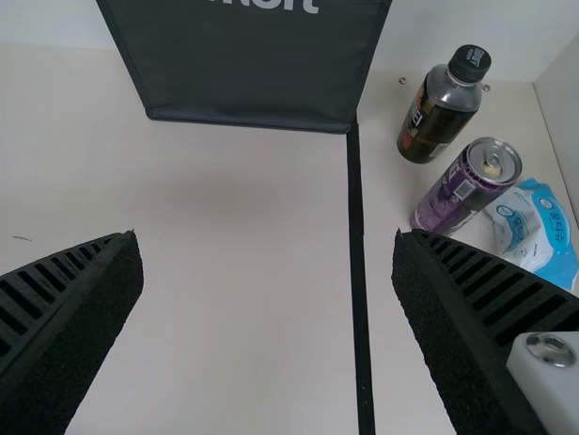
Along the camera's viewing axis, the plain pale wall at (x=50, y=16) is 53.4 cm out.
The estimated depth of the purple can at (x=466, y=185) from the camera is 35.9 cm.
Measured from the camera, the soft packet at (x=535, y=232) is 42.1 cm away.
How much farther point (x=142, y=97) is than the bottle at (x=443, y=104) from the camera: 7.1 cm.
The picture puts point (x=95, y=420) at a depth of 37.1 cm.
